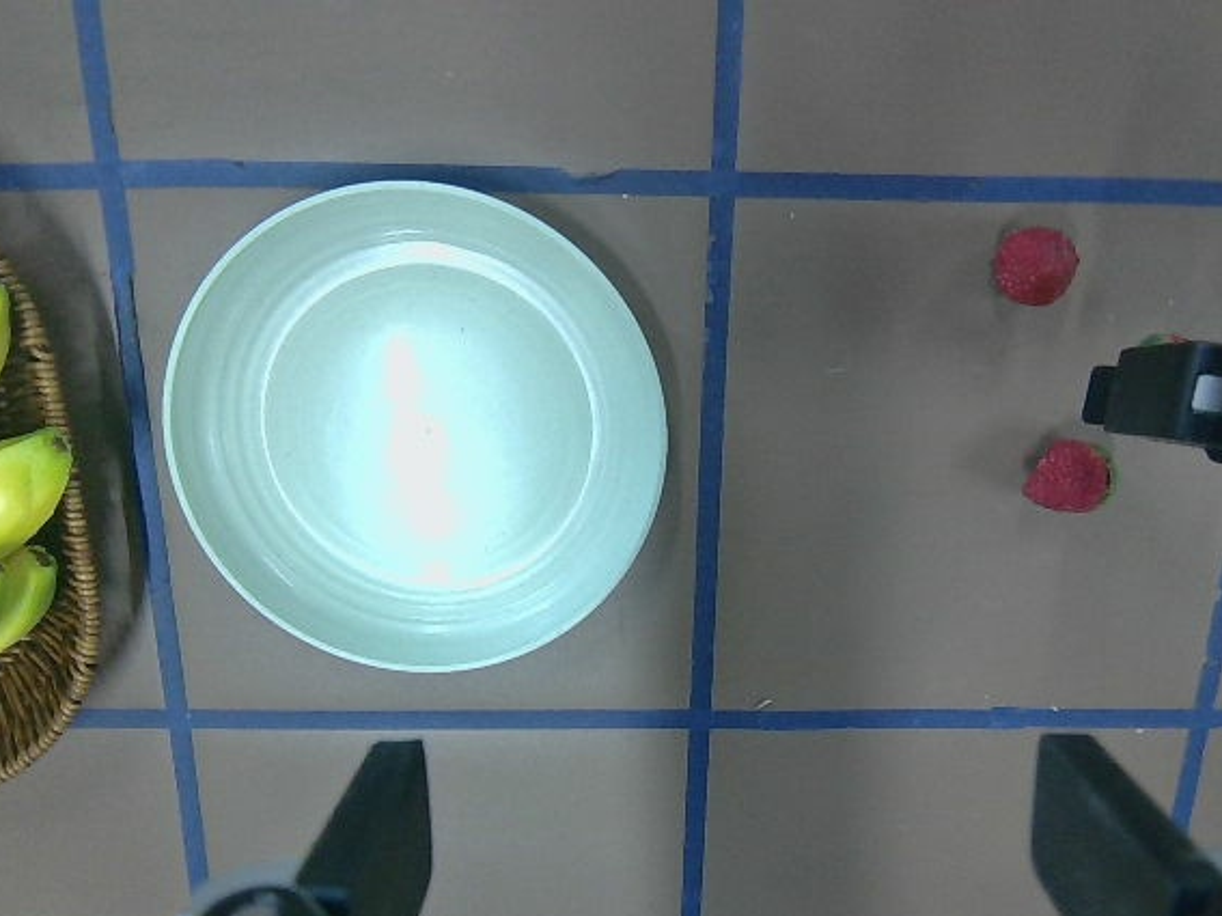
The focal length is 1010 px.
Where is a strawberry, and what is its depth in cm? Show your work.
Location: (1035, 259)
Endpoints: (994, 266), (1076, 266)
Size in pixels = 1076 - 994 = 82 px
True size ≈ 3.0 cm
Distance from the camera = focal length * true size / size in pixels = 1010 * 3.0 / 82 = 37.0 cm
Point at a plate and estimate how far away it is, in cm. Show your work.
Location: (417, 442)
Endpoints: (164, 426), (664, 426)
Size in pixels = 664 - 164 = 500 px
True size ≈ 19.5 cm
Distance from the camera = focal length * true size / size in pixels = 1010 * 19.5 / 500 = 39.4 cm
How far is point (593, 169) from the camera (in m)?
0.391
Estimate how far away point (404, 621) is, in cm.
43.0
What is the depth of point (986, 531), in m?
0.443
